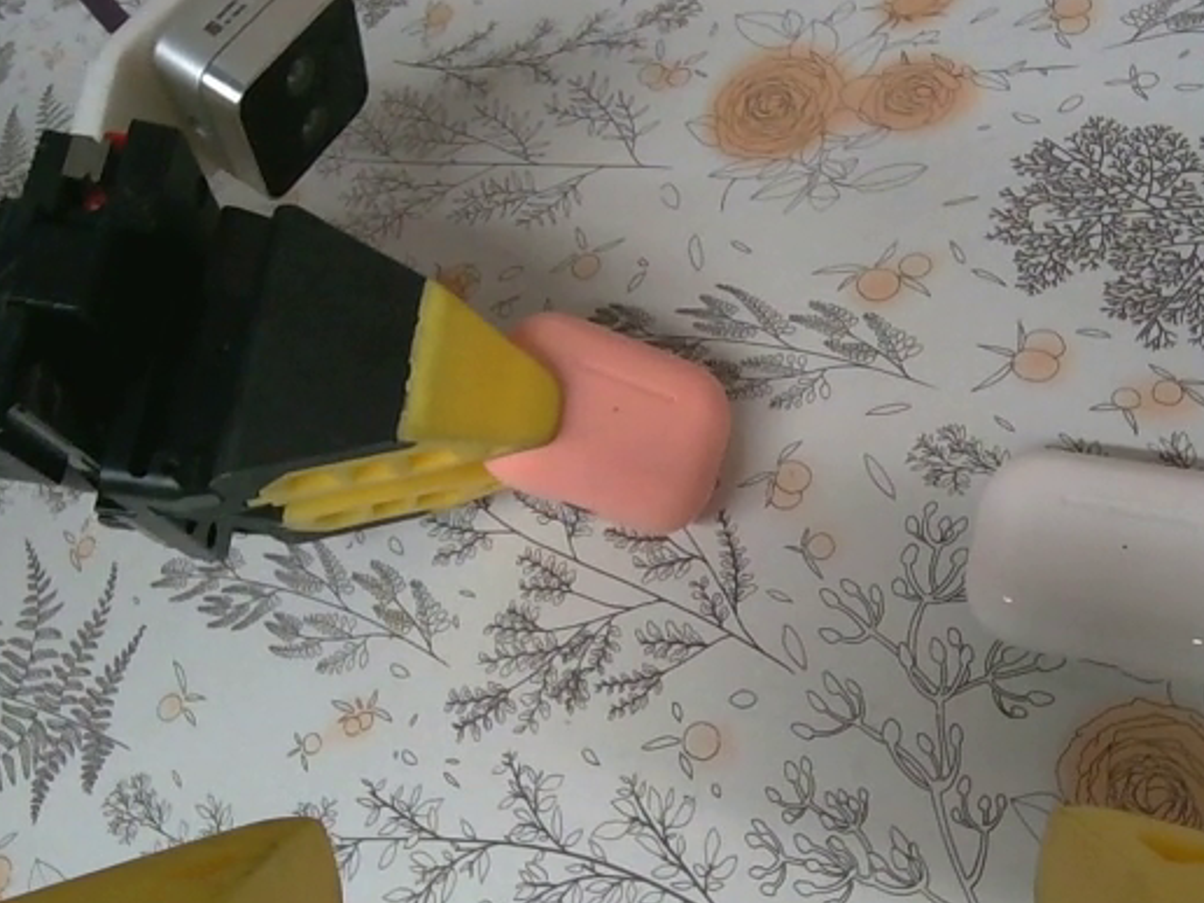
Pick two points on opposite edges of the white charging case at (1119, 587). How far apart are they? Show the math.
Physical span ~ 4.7 cm
Edges: (1104, 664), (1147, 454)
Apparent span = sqrt((1147 - 1104)**2 + (664 - 454)**2) = 214 px
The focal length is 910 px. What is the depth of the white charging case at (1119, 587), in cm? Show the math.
Depth = focal length * physical span / apparent span = 910 * 4.7 / 214 = 20.0 cm
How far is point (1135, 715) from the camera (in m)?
0.190
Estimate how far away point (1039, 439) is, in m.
0.219
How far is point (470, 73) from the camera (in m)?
0.332
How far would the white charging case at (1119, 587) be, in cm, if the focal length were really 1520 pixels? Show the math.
Depth = focal length * physical span / apparent span = 1520 * 4.7 / 214 = 33.4 cm
